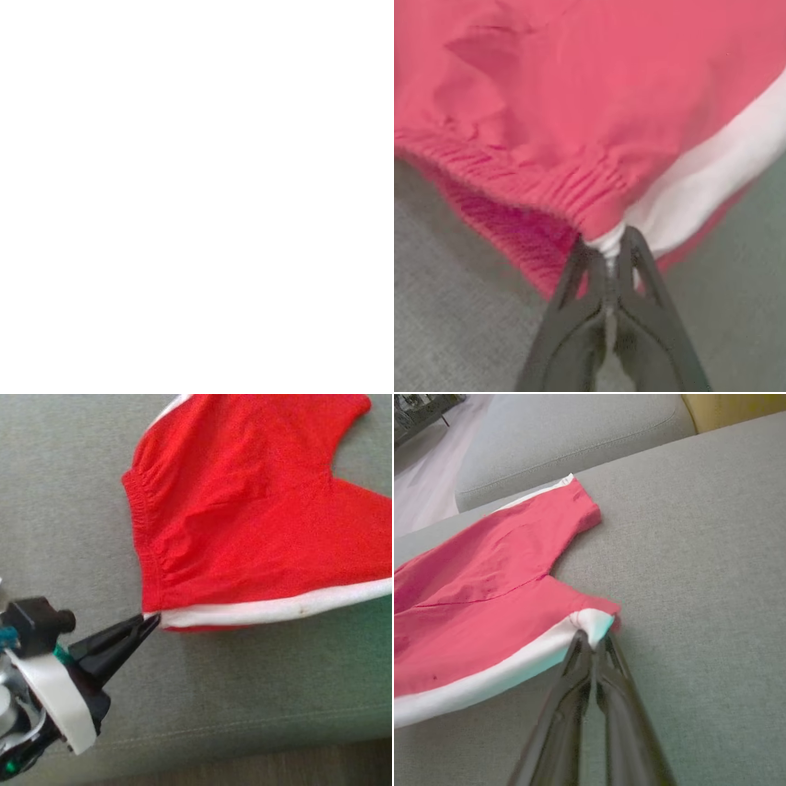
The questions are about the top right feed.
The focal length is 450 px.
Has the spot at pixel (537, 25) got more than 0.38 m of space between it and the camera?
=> no
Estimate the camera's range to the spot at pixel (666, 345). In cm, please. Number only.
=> 7.2
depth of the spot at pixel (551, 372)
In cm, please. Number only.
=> 6.8
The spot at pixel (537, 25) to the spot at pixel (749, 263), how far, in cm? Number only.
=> 19.1
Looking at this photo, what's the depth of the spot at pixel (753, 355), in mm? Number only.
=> 227
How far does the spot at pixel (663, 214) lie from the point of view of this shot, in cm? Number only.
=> 12.7
